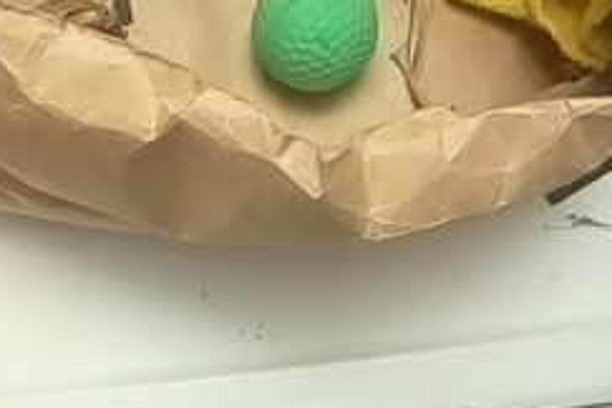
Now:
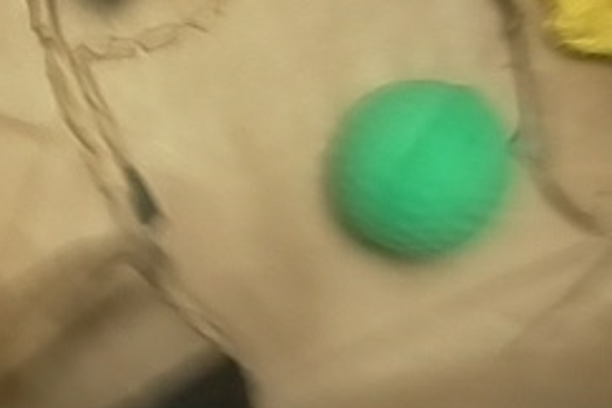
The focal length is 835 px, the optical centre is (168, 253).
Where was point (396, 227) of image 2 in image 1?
[279, 46]
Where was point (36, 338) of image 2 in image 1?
hidden
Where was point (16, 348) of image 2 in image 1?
hidden
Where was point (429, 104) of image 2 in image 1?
out of view
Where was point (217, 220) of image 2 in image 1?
[171, 40]
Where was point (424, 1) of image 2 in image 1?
out of view
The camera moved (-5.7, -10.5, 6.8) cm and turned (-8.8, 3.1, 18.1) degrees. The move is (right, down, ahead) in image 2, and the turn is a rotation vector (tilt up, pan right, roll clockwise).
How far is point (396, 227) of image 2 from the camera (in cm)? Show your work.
Same point in image 1: (279, 46)
Lens distortion: small
Corrected for the turn = (279, 46) rotated by (8.8, -3.1, -18.1) degrees = (145, -112)
Shift in y = -112 − 227 = -339 px
Pixels from centre = -112 − 253 = -365 px
Depth = (focal length × move down − pixels from centre × move ahead) ÷ shift = (835 × (-10.5) − (-365) × 6.8) ÷ (-339) = (-8767.5 − (-2482)) ÷ (-339) = -6285.5 ÷ (-339) = 18.5 cm
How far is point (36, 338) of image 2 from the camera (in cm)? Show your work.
Same point in image 1: hidden, so can't triangulate
Depth ≈ 18.6 cm
